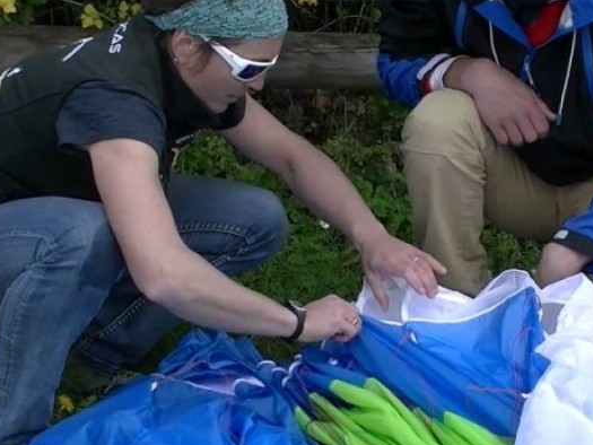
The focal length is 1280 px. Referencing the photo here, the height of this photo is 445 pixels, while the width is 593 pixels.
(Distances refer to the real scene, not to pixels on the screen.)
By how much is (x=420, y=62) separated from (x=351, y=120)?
104cm

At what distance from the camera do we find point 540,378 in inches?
100.0

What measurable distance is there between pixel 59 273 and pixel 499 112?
1169 mm

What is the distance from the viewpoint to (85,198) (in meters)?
2.90

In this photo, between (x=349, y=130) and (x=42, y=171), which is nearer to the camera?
(x=42, y=171)

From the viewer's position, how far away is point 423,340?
2788 mm

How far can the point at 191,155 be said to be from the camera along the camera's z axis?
4.15 metres

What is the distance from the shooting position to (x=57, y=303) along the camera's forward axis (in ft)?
9.12

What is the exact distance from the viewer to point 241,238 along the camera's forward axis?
318 centimetres

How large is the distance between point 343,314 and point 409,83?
90 cm

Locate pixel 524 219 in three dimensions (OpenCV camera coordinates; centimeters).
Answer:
(62, -1, 343)

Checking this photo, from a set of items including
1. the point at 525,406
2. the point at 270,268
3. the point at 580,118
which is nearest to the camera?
the point at 525,406

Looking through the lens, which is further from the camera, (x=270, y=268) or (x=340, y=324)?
(x=270, y=268)

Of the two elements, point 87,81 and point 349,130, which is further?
point 349,130

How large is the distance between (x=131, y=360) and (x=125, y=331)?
12 centimetres

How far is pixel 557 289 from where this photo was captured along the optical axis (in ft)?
9.29

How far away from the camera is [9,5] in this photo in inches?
144

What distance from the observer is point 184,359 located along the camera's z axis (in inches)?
119

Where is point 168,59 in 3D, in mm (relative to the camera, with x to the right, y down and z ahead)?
(-268, -345, 2742)

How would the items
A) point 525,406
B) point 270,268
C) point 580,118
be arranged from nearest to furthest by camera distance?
point 525,406, point 580,118, point 270,268

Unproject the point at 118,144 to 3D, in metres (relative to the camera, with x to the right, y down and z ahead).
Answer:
(-0.35, -0.15, 2.56)

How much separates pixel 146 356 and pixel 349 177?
3.91 feet

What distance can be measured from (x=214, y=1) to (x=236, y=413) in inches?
33.6
